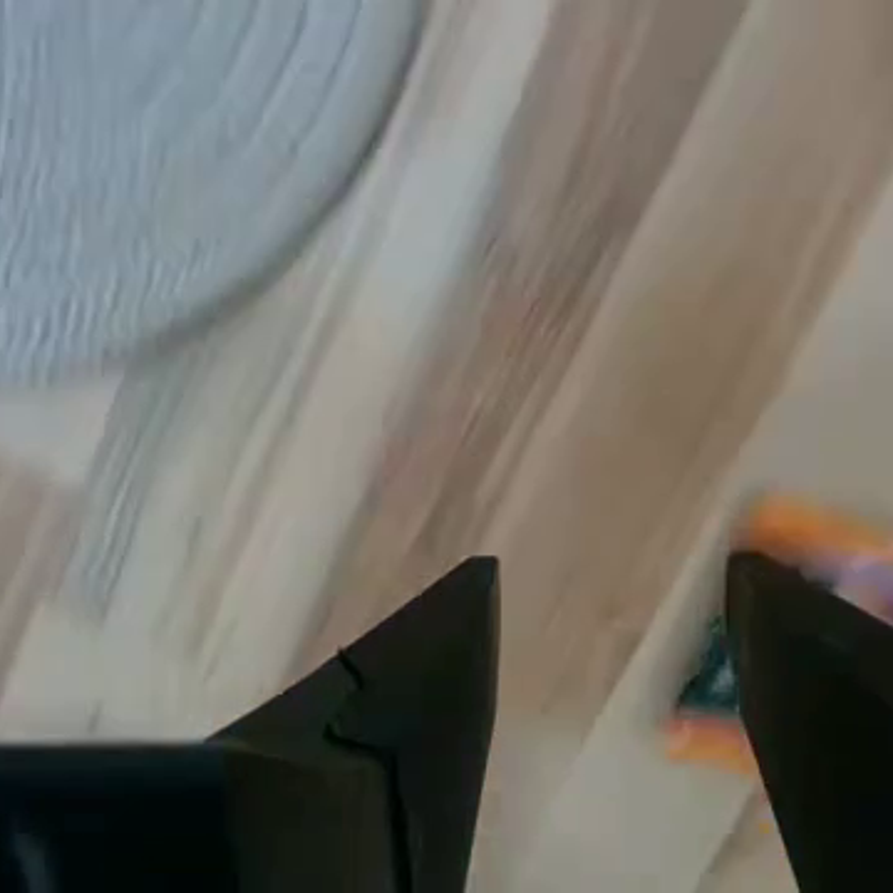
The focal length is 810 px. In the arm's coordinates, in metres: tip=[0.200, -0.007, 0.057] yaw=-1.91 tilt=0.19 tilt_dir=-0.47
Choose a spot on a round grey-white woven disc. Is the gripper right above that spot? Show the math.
Round grey-white woven disc: at (48, 164)
Spot straight below the gripper: (582, 489)
Offset right in the picture ~ -0.106 m
Offset up in the picture ~ 0.067 m
Picture right, in the arm's axes = (cos(yaw), sin(yaw)) = (cos(-1.91), sin(-1.91)) = (-0.333, -0.943)
Picture up, in the arm's axes = (-sin(yaw), cos(yaw)) = (0.943, -0.333)
Move = offset right * picture right + offset up * picture up = -0.106 * (-0.333, -0.943) + 0.067 * (0.943, -0.333) = (0.098, 0.078) m
New position = tip + move = (0.200, -0.007) + (0.098, 0.078) = (0.298, 0.071) m
Length of the move = sqrt(0.098**2 + 0.078**2) = 0.125 m
Lined up (within 0.02 m)? 0.125 >= 0.02, so no
